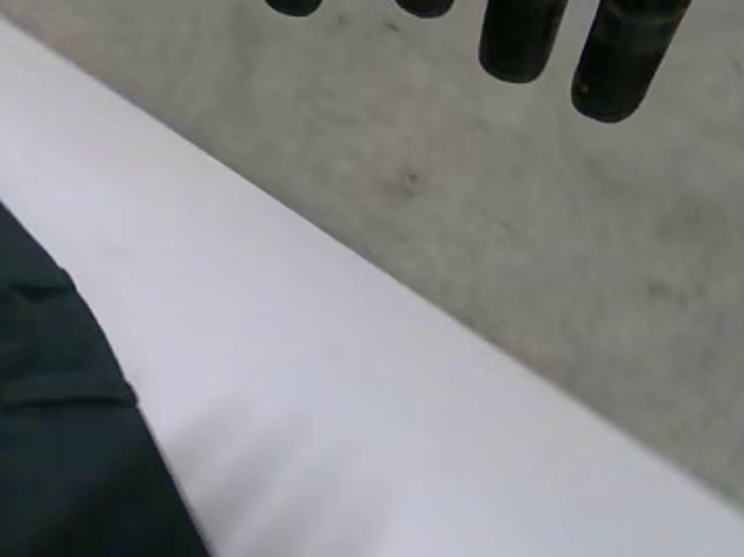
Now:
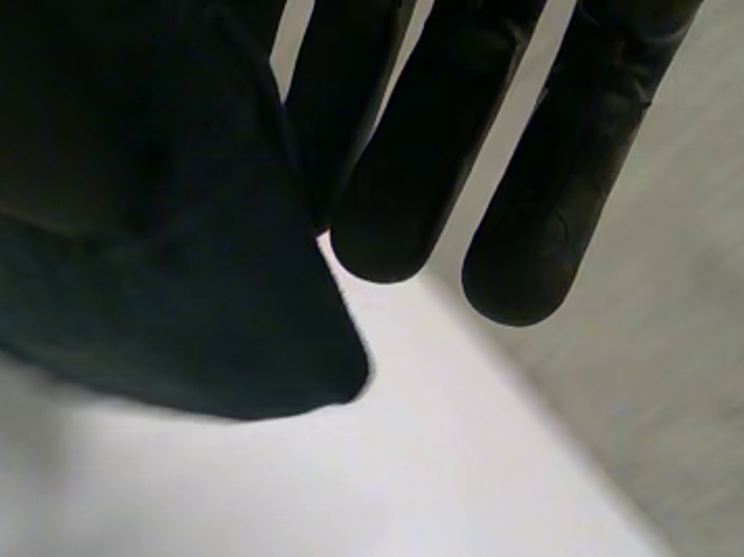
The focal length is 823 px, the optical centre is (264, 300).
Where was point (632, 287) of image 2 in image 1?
[539, 204]
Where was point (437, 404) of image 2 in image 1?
[404, 362]
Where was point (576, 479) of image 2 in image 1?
[538, 393]
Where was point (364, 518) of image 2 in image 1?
[389, 490]
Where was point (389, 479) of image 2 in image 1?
[395, 446]
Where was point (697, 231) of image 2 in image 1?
[583, 138]
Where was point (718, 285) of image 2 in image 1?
[613, 182]
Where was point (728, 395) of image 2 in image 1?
[647, 278]
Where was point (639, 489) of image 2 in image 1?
[591, 385]
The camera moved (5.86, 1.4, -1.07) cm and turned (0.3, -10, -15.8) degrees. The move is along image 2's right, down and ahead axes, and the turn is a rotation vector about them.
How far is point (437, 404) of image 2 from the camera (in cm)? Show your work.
Same point in image 1: (404, 362)
Lens distortion: small
Corrected for the turn = (404, 362) rotated by (-0.3, 10, 15.8) degrees = (532, 427)
Shift in x = 532 - 437 = 95 px
Pixels from centre = 532 - 264 = 268 px
Depth = (focal length · move right - pixels from centre · move ahead) / shift = (823 · 5.86 - 268 · (-1.07)) / 95 = (4822.78 - (-286.76)) / 95 = 5109.54 / 95 = 53.8 cm
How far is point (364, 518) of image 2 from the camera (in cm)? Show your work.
Same point in image 1: (389, 490)
Lens distortion: small
Corrected for the turn = (389, 490) rotated by (-0.3, 10, 15.8) degrees = (479, 550)
Shift in x = 479 - 364 = 115 px
Pixels from centre = 479 - 264 = 215 px
Depth = (focal length · move right - pixels from centre · move ahead) / shift = (823 · 5.86 - 215 · (-1.07)) / 115 = (4822.78 - (-230.05)) / 115 = 5052.83 / 115 = 43.9 cm
